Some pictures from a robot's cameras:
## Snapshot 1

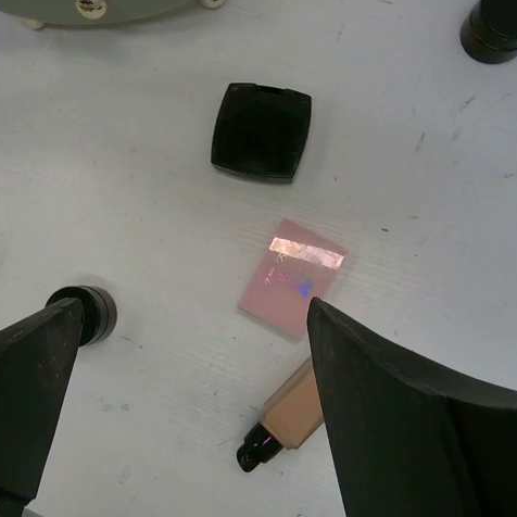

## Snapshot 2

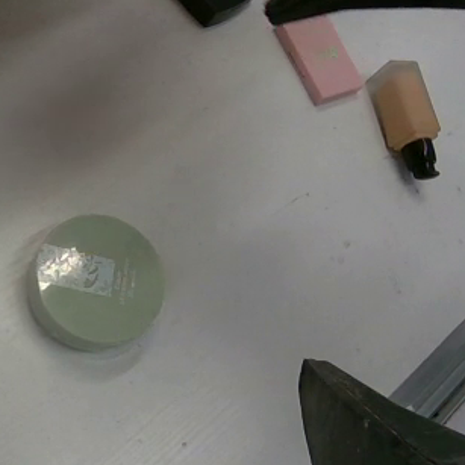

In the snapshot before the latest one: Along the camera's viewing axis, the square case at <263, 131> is 0.30 m out.
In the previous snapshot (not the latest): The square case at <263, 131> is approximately 0.07 m in width.
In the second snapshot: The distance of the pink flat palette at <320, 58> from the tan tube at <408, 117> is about 0.09 m.
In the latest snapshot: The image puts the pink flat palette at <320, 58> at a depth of 0.48 m.
